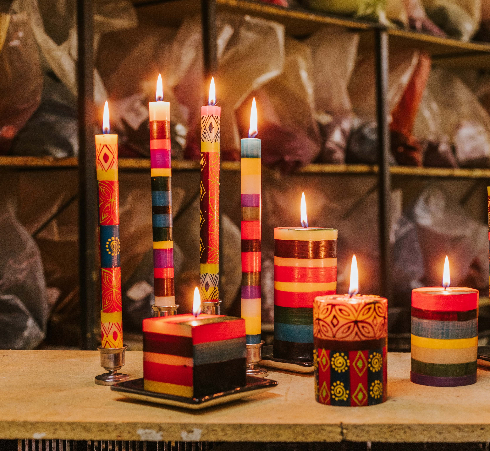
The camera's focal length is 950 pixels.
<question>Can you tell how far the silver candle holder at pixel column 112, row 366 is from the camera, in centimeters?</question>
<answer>100.5 centimeters</answer>
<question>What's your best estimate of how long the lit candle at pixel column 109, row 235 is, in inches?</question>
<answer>10.2 inches</answer>
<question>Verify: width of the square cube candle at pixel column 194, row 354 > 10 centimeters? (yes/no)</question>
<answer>no</answer>
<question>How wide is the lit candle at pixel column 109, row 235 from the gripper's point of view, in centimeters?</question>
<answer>2.1 centimeters</answer>
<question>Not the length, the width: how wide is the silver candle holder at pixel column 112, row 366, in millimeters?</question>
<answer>40 millimeters</answer>
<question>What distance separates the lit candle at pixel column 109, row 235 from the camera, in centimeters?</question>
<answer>100.9 centimeters</answer>
